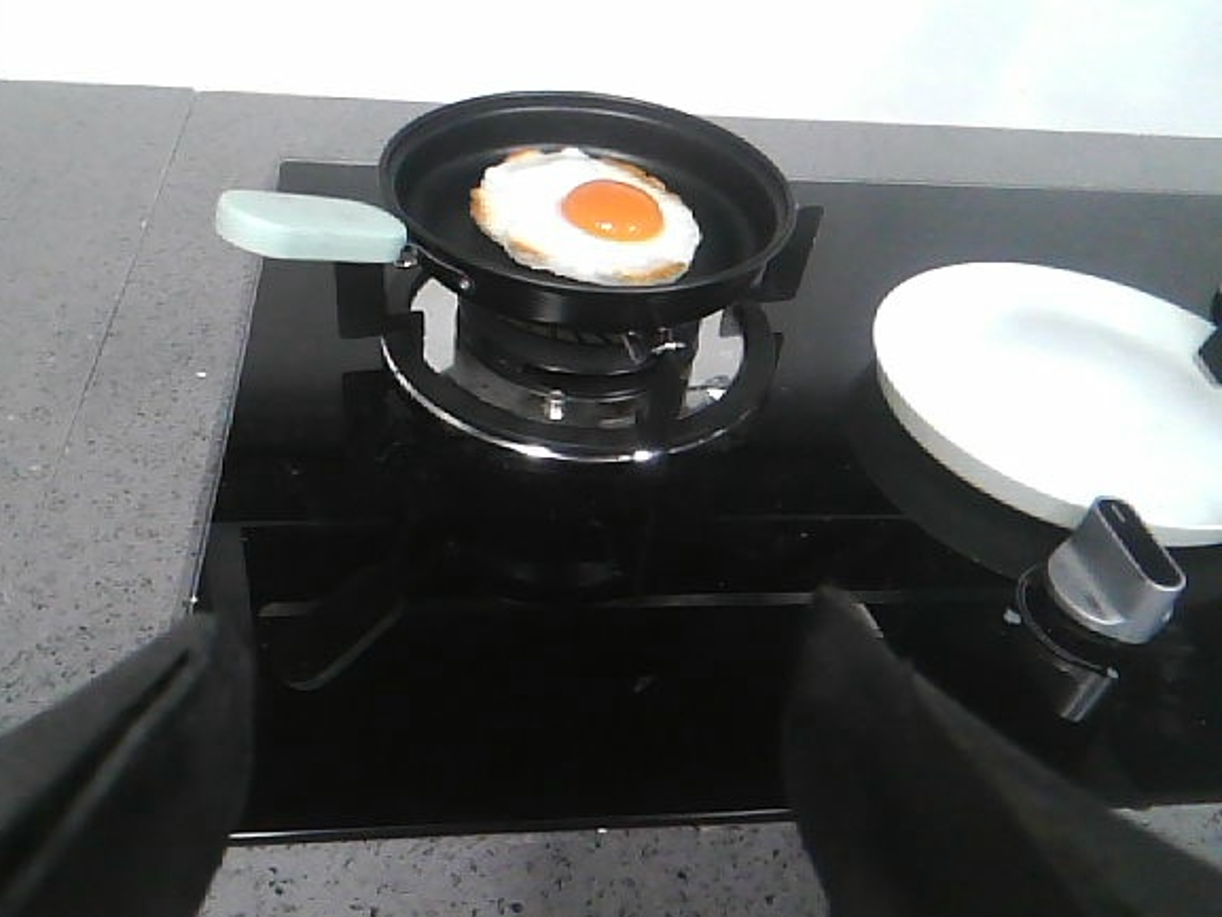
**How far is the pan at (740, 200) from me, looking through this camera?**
0.437 m.

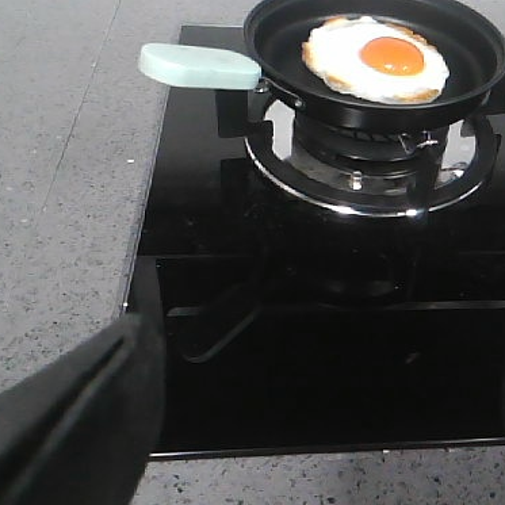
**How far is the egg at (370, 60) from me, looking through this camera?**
0.414 m.

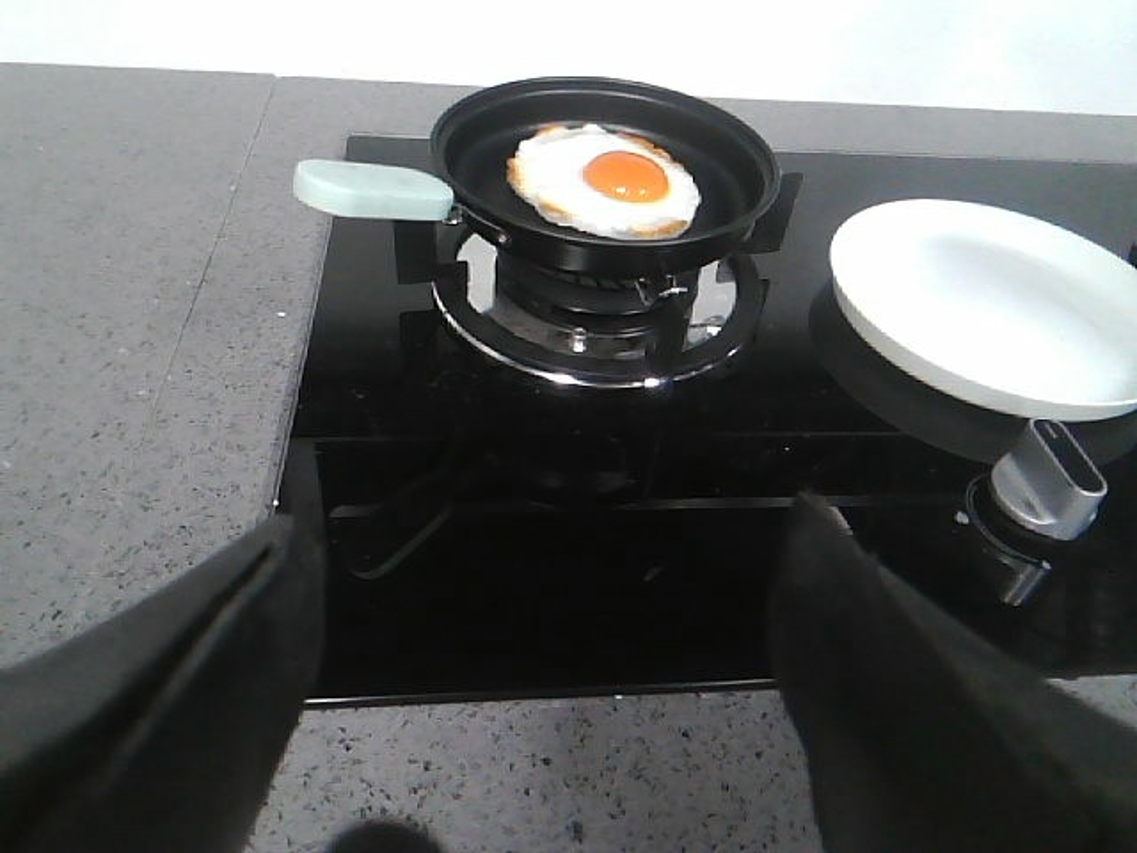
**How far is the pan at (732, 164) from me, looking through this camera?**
0.439 m.

